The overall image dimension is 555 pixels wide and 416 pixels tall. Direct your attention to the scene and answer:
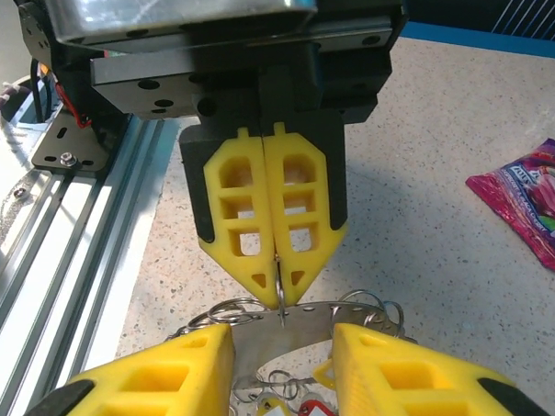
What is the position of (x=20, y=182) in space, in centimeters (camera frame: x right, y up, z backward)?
(-23.8, 2.4, -33.0)

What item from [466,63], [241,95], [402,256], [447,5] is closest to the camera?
[241,95]

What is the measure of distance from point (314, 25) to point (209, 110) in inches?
1.74

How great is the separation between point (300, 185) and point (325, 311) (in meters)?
0.046

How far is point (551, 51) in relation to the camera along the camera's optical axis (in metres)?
0.612

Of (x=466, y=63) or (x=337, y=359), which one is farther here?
(x=466, y=63)

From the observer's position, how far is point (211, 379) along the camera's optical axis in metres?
0.068

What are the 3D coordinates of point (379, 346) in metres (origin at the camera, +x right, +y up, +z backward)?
(0.022, -0.030, -0.077)

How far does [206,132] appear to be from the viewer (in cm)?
11.8

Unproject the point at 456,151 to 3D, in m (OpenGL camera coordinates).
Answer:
(0.214, 0.068, -0.428)

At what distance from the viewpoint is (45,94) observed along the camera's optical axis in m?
0.401

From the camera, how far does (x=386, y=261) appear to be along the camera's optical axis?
0.331 m

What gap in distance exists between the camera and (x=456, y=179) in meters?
0.401

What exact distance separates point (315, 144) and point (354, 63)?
0.125 feet

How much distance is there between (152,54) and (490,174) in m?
0.383

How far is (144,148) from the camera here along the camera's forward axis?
381mm

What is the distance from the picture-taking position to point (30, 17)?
276 millimetres

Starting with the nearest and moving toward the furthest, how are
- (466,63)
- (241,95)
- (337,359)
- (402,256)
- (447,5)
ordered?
(337,359), (241,95), (402,256), (466,63), (447,5)

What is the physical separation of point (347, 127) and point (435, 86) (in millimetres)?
169

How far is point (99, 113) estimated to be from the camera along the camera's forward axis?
36.6cm

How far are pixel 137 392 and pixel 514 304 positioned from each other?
35.5 cm

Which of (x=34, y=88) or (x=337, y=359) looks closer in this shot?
(x=337, y=359)

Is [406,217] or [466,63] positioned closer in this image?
[406,217]
